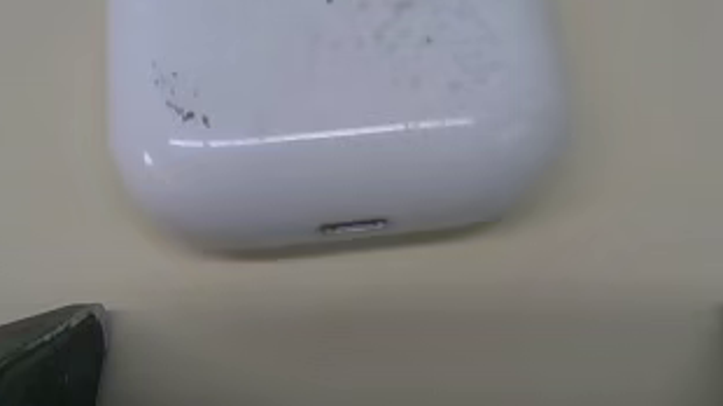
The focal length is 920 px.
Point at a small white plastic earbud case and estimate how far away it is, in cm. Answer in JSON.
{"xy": [334, 61], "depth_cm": 9.1}
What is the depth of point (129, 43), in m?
0.09
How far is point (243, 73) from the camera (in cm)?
9.1
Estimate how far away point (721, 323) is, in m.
0.10
